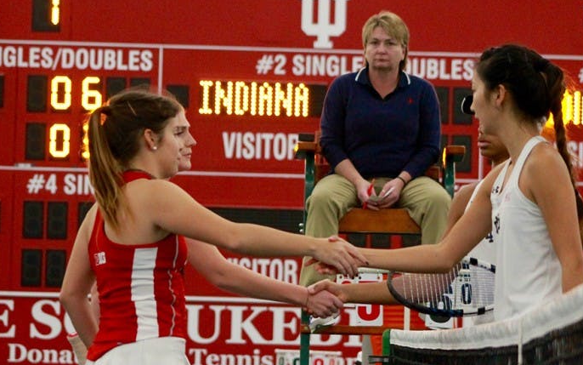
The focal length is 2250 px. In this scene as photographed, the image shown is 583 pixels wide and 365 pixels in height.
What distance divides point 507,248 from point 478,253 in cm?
263

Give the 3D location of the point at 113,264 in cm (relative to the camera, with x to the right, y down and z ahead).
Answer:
(-49, 22, 615)

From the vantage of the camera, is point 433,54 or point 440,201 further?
point 433,54

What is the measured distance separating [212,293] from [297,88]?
1522 millimetres

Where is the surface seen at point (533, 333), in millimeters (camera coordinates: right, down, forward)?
(586, 367, 5462)

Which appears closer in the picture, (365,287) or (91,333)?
(91,333)

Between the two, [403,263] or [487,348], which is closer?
[487,348]

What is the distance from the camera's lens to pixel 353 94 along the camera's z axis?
41.3 feet

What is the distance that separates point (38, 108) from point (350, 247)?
8.08m

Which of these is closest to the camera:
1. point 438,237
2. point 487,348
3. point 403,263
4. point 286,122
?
point 487,348

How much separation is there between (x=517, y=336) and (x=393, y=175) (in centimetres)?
680

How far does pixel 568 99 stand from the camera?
15.4 metres

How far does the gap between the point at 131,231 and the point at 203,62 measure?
31.2 feet

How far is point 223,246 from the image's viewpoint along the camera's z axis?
21.5 ft

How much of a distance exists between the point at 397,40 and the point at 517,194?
599 cm

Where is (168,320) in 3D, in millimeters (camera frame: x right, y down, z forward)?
(-334, 374, 6120)

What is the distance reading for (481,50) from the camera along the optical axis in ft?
51.2

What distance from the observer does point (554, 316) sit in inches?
203

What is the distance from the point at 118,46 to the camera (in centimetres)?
1553

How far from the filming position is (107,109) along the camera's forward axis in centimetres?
655

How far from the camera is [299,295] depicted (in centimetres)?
753

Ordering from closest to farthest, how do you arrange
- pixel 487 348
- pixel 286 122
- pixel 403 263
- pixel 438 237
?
1. pixel 487 348
2. pixel 403 263
3. pixel 438 237
4. pixel 286 122

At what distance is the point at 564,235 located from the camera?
20.2 feet
